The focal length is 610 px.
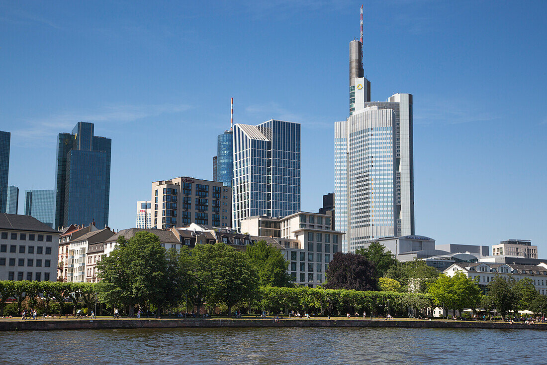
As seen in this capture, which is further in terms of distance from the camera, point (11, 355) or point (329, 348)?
point (329, 348)

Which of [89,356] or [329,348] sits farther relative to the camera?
[329,348]

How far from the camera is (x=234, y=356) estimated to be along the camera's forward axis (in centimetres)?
6625

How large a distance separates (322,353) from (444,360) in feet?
45.3

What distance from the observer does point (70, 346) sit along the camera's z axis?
70750 mm

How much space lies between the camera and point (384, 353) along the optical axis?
72438mm

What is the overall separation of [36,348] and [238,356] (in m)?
22.3

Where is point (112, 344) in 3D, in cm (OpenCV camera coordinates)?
(-1929, 1938, 7306)

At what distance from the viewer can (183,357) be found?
210ft

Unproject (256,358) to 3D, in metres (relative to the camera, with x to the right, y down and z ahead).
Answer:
(-1.83, 18.70, 65.12)

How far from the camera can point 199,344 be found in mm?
76688

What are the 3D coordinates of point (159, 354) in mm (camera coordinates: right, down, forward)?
(-12233, 18470, 65812)

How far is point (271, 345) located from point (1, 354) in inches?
1257

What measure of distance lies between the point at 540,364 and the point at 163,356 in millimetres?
41308

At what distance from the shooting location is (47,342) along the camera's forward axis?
2876 inches

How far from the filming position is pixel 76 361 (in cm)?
5894

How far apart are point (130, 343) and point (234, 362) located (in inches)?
761

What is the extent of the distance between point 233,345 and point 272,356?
11.3m

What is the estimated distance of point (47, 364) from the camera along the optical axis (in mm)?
56719

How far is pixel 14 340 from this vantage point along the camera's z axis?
73.8m
